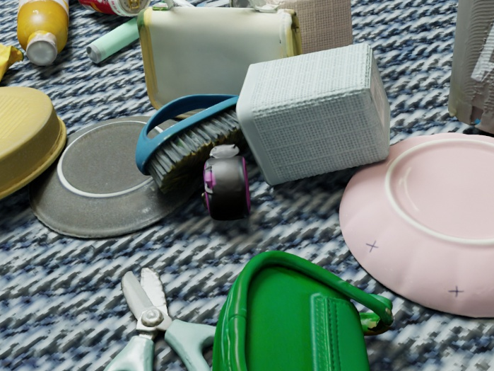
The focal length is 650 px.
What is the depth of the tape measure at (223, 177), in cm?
55.7
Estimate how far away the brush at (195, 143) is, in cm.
60.2
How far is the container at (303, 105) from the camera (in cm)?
57.3
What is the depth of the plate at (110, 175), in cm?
63.3
